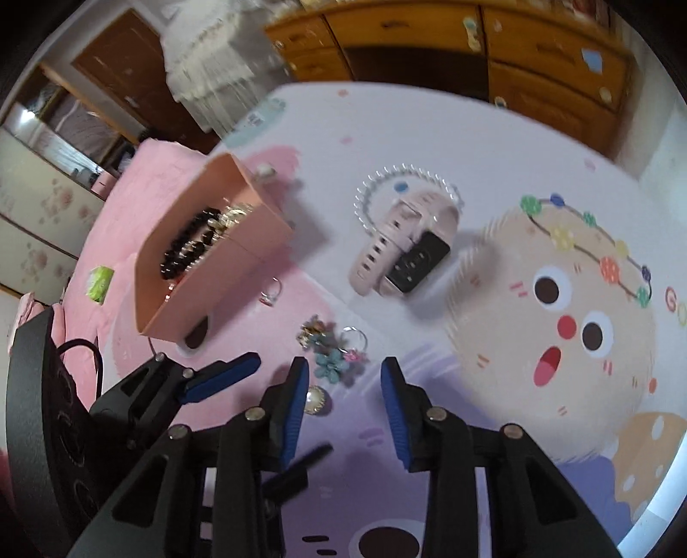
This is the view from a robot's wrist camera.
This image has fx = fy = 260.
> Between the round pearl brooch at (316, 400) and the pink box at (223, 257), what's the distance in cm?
12.4 cm
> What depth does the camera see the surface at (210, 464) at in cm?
6.4 cm
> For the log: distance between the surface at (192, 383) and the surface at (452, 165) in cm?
23.9 cm
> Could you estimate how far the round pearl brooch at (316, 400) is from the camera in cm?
15.9 cm
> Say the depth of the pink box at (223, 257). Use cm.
18.4 cm
